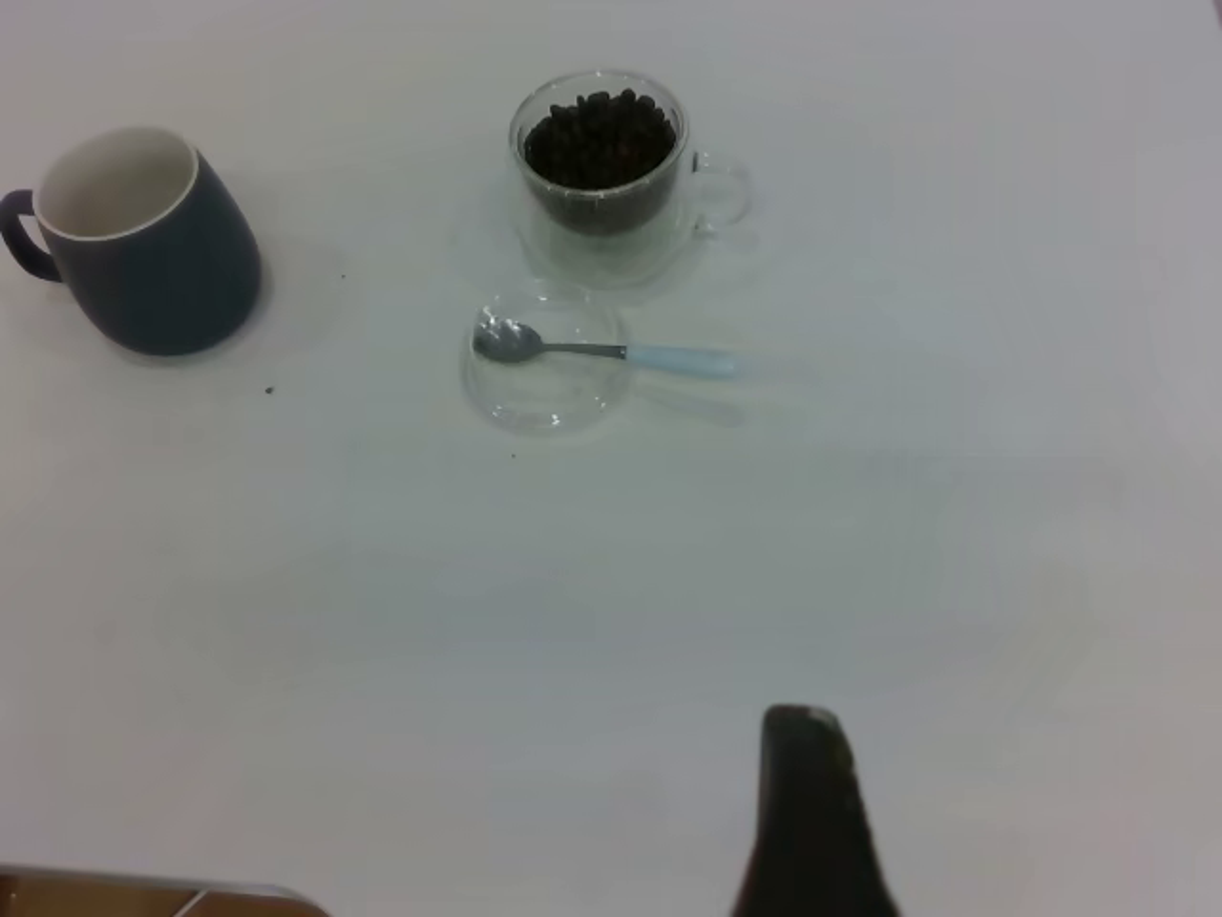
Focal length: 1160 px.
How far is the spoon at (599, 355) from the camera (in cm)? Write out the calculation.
True size ≈ 12.9 cm
Opposite edges: (474, 334), (730, 377)
Apparent size = √((730 - 474)² + (377 - 334)²) = 260 px
Depth = focal length × true size / apparent size = 1160 × 12.9 / 260 = 57.6 cm
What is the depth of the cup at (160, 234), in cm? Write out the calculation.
True size ≈ 8.4 cm
Opposite edges: (74, 296), (224, 190)
Apparent size = √((224 - 74)² + (296 - 190)²) = 184 px
Depth = focal length × true size / apparent size = 1160 × 8.4 / 184 = 53.0 cm
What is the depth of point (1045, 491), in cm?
51.7
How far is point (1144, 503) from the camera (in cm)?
51.2
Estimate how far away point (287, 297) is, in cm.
59.6
